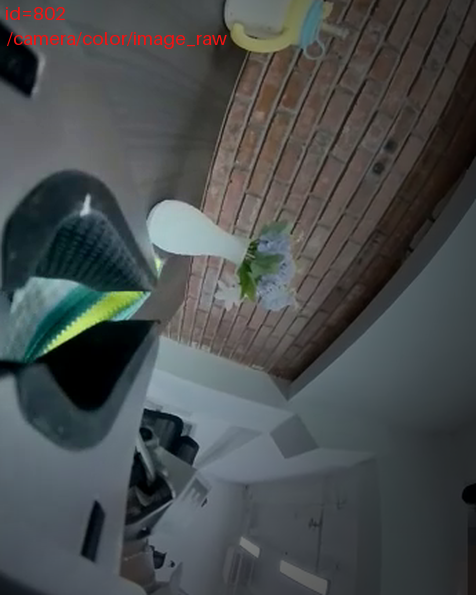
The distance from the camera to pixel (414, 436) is 1035 mm.
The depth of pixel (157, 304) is 617 mm.
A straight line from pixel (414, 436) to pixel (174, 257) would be 1915 mm long.
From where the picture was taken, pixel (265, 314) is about 869 mm away.
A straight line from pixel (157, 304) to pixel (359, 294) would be 707 mm long.
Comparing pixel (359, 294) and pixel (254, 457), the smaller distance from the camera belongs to pixel (359, 294).
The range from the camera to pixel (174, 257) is 603 mm.
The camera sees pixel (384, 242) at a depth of 569 mm.
